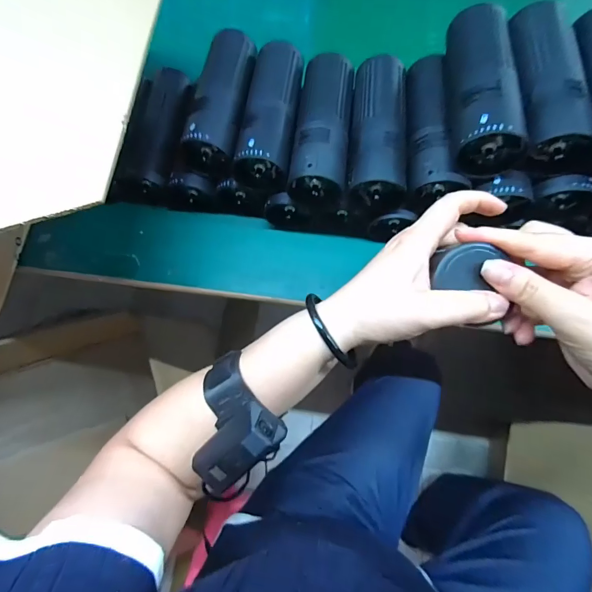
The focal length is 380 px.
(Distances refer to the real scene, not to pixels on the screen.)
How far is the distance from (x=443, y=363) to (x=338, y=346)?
1.141 meters

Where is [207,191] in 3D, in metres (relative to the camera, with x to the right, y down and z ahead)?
(-0.098, -0.116, 0.404)

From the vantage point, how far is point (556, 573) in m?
0.513

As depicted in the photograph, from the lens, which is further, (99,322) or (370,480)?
(99,322)

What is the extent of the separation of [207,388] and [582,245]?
0.260 meters

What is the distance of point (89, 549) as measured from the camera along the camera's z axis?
20.4 centimetres

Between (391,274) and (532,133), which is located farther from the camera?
(532,133)

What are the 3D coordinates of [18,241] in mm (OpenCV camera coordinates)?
(-312, -62, 407)

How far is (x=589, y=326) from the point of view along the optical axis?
21.7 cm

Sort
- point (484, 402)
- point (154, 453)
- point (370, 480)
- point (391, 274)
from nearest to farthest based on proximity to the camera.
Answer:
point (391, 274)
point (154, 453)
point (370, 480)
point (484, 402)

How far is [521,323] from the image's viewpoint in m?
0.259

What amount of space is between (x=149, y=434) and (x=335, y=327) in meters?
0.171

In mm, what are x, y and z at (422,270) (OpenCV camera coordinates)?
(82, -17, 250)

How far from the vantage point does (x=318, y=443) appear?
54.0 centimetres

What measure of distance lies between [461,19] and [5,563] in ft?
1.764

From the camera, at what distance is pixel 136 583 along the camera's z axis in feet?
0.687

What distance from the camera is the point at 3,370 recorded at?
843 mm

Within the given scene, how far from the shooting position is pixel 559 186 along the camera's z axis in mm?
341

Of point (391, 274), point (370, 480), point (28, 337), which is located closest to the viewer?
point (391, 274)

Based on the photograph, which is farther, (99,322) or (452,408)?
(452,408)

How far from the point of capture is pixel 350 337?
255mm

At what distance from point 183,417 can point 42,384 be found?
2.689 ft

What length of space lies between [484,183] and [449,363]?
1.050m
